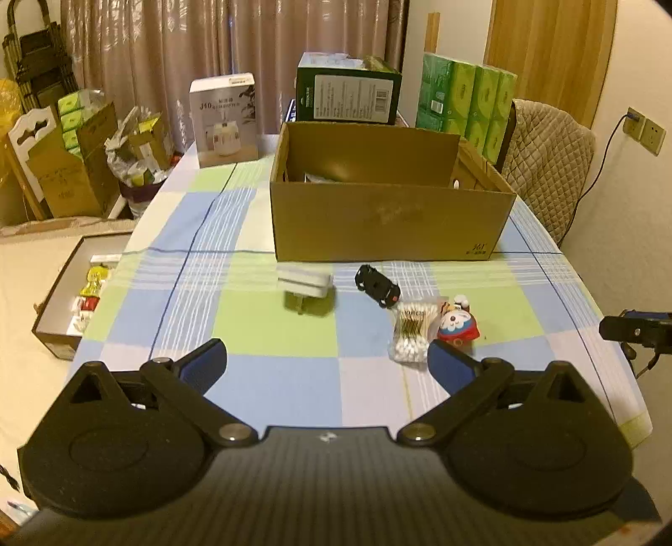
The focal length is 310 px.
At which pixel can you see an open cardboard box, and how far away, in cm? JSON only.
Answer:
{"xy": [389, 221], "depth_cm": 39.4}

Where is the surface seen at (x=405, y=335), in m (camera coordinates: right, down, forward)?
(0.083, 0.075, 0.328)

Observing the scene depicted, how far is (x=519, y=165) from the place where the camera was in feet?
2.498

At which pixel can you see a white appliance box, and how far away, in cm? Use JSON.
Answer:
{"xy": [224, 122], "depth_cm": 56.8}

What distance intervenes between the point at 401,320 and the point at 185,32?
1.633 meters

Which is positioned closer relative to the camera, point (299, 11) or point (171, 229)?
point (171, 229)

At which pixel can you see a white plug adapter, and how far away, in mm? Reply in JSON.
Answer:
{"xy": [305, 286], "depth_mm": 348}

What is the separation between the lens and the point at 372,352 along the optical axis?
0.340 m

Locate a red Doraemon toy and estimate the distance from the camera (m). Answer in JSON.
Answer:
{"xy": [458, 325], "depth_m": 0.319}

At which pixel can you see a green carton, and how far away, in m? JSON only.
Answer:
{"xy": [349, 90], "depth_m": 0.530}

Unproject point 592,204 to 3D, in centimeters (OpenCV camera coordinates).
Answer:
(91.5, -21.5, 77.9)

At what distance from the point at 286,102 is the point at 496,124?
44.62 inches

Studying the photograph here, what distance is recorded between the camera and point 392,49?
1236 millimetres

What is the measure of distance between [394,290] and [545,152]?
77.1 centimetres

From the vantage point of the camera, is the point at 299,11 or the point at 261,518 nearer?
the point at 261,518

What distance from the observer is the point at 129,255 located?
0.428m

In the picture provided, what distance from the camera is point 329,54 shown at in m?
0.649

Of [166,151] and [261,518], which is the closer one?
[261,518]

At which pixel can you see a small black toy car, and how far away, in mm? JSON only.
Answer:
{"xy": [376, 286], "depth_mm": 395}

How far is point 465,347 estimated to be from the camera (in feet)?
1.130

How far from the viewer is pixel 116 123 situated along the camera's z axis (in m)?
1.049

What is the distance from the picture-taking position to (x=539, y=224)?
551 millimetres

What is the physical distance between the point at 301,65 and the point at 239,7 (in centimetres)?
103.2
